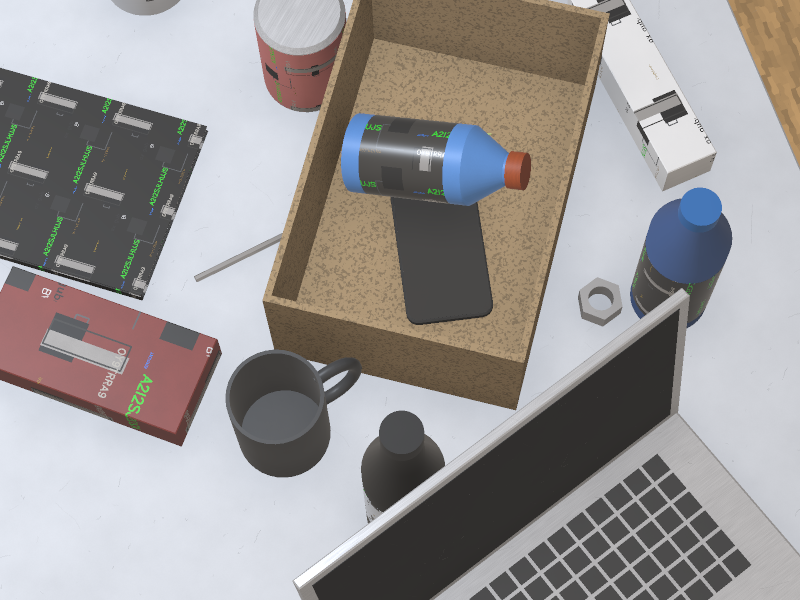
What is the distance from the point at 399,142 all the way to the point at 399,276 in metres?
0.114

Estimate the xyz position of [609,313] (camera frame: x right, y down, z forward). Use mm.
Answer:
(168, 11, 1435)

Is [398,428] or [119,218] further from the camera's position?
[119,218]

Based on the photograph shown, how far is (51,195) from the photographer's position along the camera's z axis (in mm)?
1485

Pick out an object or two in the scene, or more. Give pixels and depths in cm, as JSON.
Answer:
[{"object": "nut", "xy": [600, 289], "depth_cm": 145.0}, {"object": "mug", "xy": [284, 409], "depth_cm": 142.4}]

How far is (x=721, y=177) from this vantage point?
149.4cm

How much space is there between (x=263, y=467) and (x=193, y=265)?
0.189 m

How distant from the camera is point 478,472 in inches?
47.92

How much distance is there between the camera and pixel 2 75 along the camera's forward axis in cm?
152.5

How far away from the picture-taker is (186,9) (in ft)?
5.105

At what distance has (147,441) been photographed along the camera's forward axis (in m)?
1.421

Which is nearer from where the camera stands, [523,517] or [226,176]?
[523,517]

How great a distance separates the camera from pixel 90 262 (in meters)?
1.464

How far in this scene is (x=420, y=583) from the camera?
1.311 meters

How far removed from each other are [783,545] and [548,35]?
17.64 inches

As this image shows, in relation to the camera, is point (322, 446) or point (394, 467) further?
point (322, 446)

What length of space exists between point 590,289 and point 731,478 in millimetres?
188

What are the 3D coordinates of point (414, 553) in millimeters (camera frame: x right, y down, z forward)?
(10, 178, 1254)
